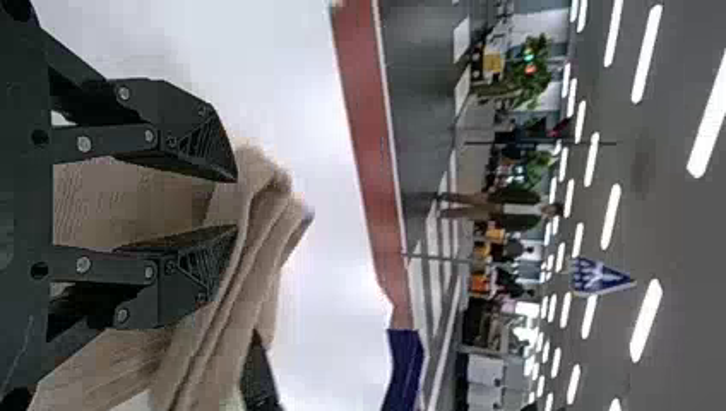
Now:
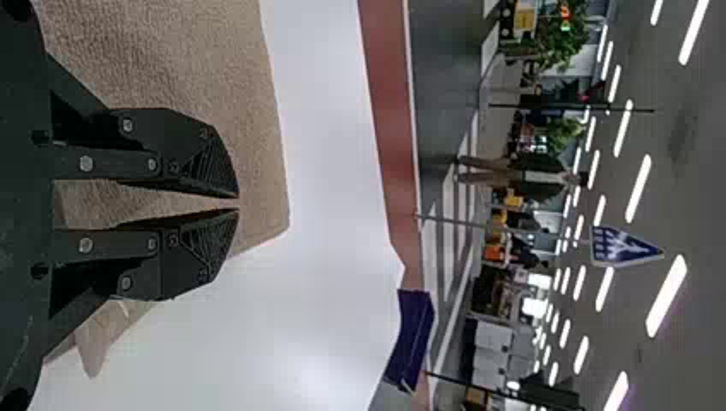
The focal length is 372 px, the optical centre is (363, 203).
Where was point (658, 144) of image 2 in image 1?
[624, 174]
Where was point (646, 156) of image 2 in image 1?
[615, 185]
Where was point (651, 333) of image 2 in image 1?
[635, 358]
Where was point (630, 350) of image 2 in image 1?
[620, 376]
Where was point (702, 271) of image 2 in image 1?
[675, 295]
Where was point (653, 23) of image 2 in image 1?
[606, 65]
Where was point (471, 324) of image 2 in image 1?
[462, 359]
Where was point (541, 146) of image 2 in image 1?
[518, 177]
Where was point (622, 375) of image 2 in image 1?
[614, 402]
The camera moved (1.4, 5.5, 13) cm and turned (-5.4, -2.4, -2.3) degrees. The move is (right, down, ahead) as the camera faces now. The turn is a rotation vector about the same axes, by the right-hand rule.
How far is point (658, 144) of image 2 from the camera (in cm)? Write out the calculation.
In image 1: (624, 174)
Lens distortion: small
With the camera's turn undone = (624, 174) rotated by (5.4, 2.4, 2.3) degrees = (653, 148)
Parallax in x = 653 − 658 = -5 px, too small to triangulate
Depth ≈ 545.2 cm
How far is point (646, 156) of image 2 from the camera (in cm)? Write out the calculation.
In image 1: (615, 185)
Lens distortion: small
With the camera's turn undone = (615, 185) rotated by (5.4, 2.4, 2.3) degrees = (642, 159)
Parallax in x = 642 − 646 = -4 px, too small to triangulate
Depth ≈ 585.1 cm
